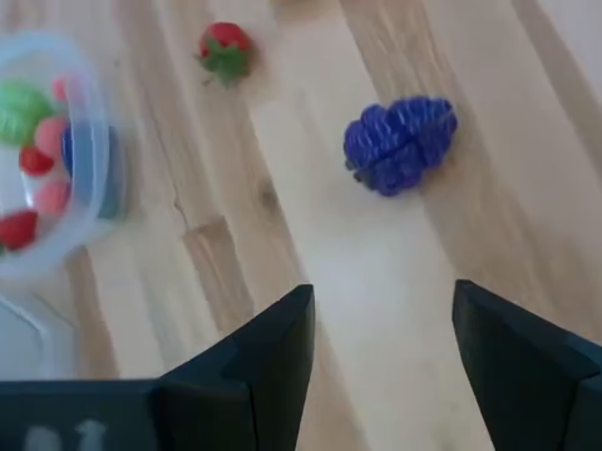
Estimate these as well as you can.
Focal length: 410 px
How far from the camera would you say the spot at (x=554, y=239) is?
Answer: 205mm
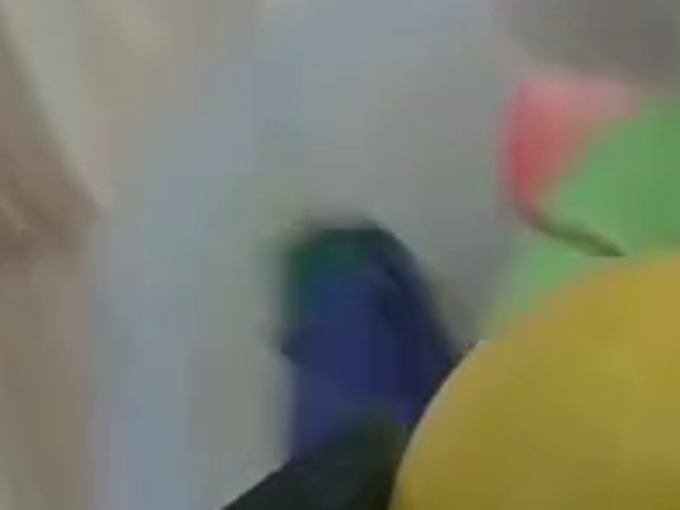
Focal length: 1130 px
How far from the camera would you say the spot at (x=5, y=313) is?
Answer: 243mm
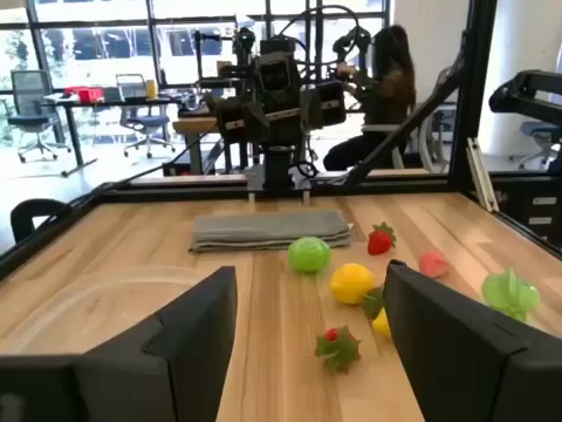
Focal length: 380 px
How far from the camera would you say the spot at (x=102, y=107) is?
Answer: 3720mm
